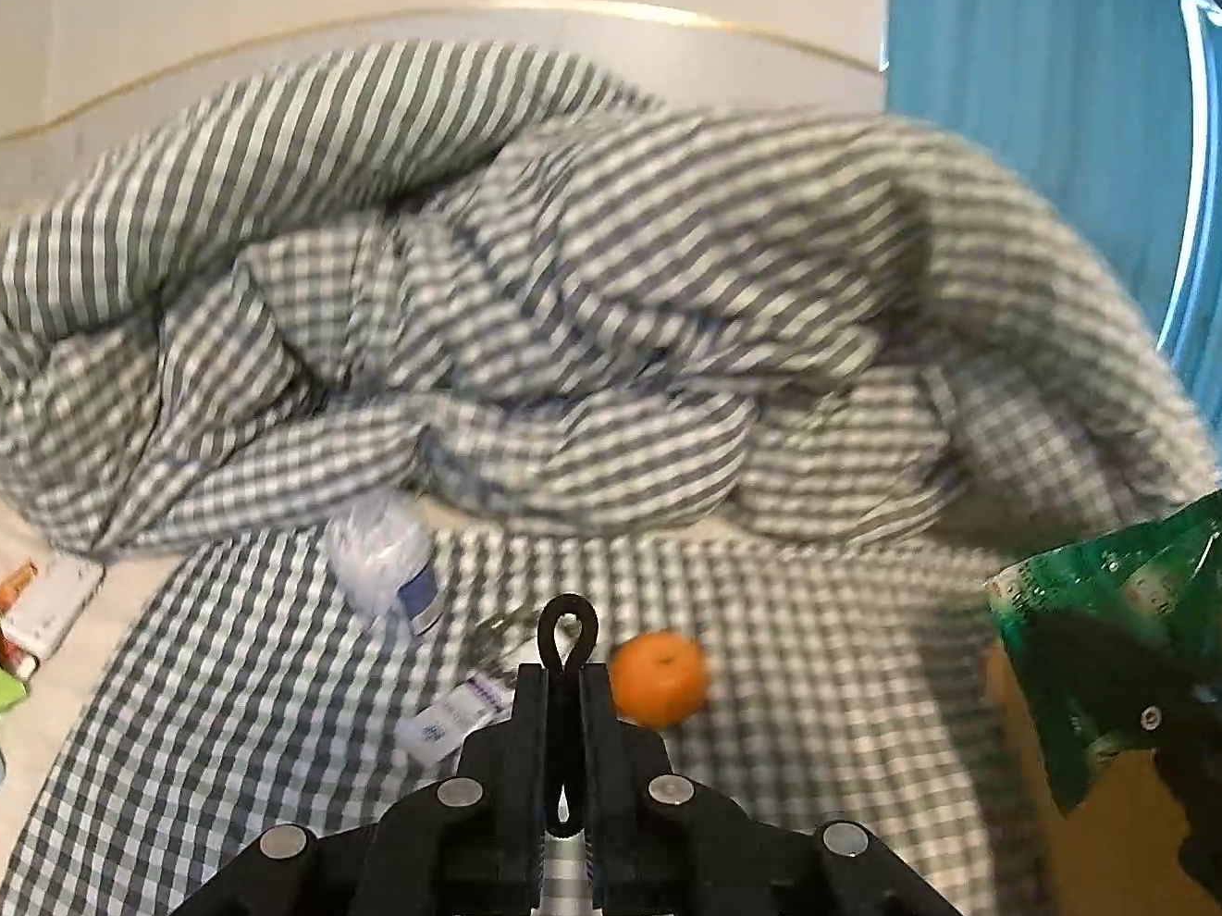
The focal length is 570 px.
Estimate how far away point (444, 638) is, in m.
0.362
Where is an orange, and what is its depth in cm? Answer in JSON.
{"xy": [658, 673], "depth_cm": 30.2}
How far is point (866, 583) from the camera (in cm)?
39.2
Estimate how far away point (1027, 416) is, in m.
0.305
